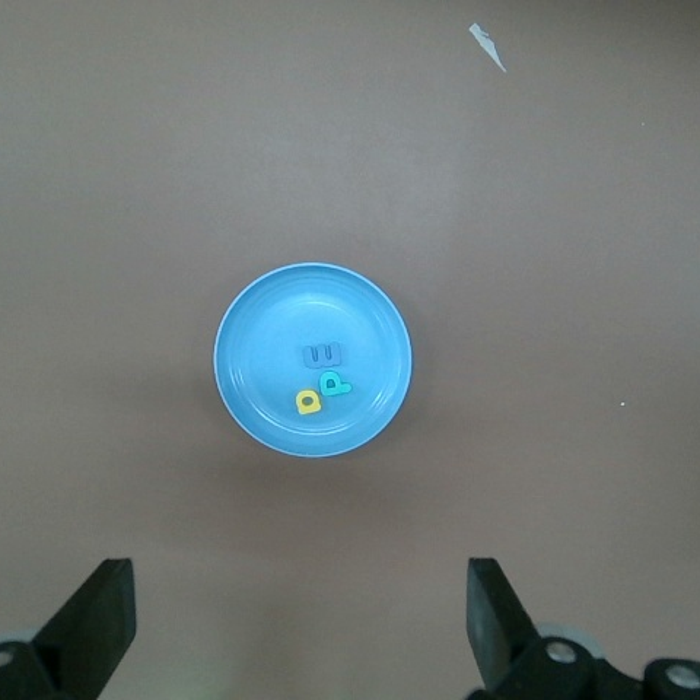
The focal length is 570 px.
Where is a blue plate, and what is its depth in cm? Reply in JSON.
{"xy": [312, 346], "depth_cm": 58.6}
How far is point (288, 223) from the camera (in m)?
0.572
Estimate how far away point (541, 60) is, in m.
0.552
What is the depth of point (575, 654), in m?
0.102
